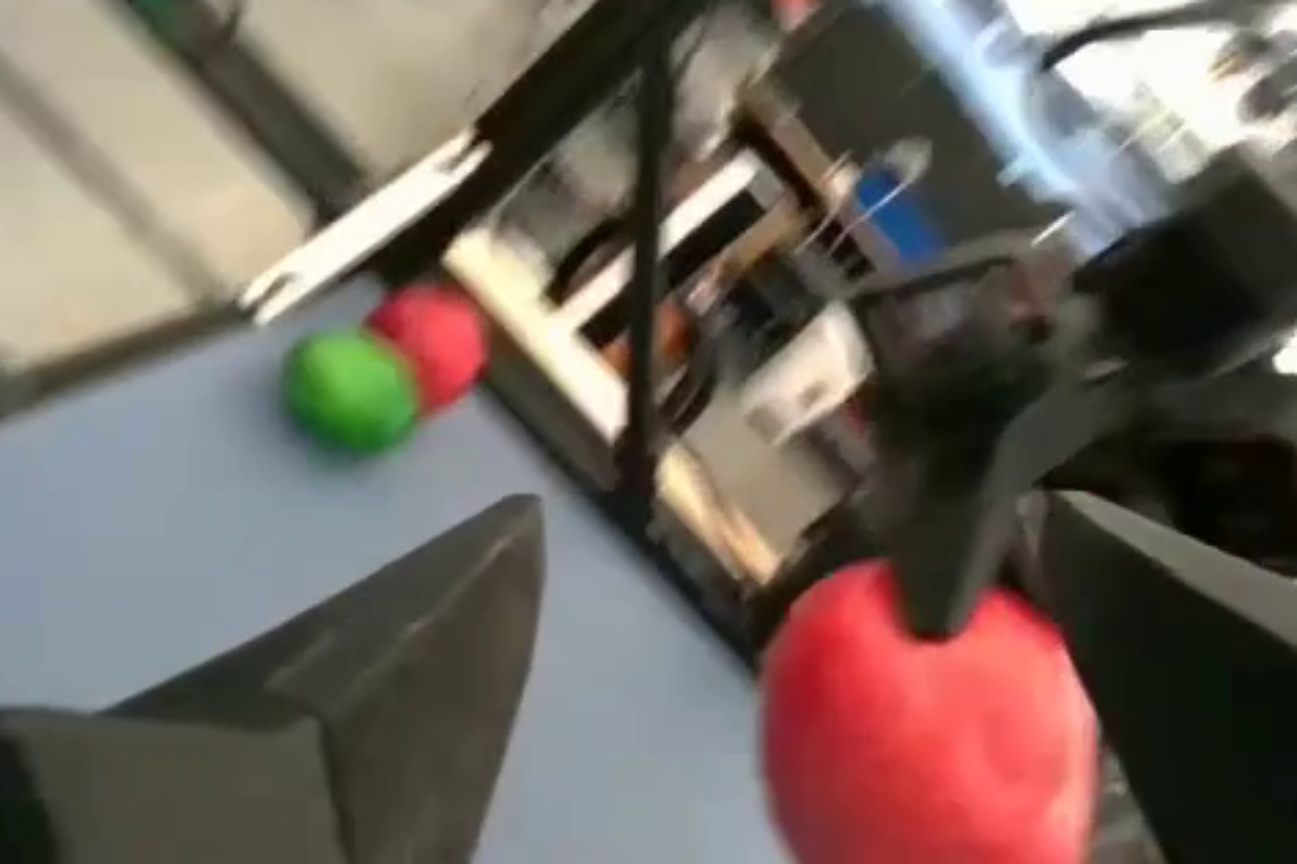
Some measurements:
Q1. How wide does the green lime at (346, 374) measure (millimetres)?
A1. ~55 mm

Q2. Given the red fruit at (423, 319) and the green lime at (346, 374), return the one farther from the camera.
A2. the red fruit

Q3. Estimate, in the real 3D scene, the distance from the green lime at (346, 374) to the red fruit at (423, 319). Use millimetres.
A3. ~73 mm

